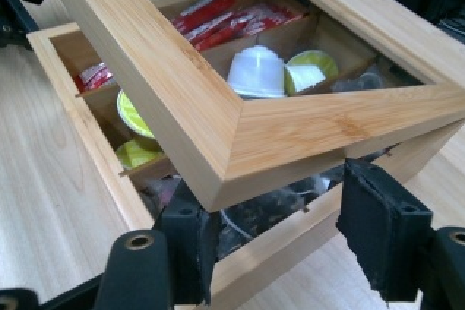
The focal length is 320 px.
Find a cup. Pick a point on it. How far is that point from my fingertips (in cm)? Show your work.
Where the fingertips would meet: at (279, 179), depth ≈ 11.2 cm
Cup: at (255, 79), depth ≈ 23.1 cm
Forward = object depth - fingertip depth = 23.1 - 11.2 = 11.9 cm
Right of the fingertips ≈ -0.8 cm
Down from the fingertips ≈ -6.5 cm
Distance = √(forward² + right² + down²) = √(11.9² + (-0.8)² + (-6.5)²) = 13.6 cm
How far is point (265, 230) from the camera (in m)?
0.16
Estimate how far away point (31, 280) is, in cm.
20.1
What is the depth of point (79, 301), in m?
0.06
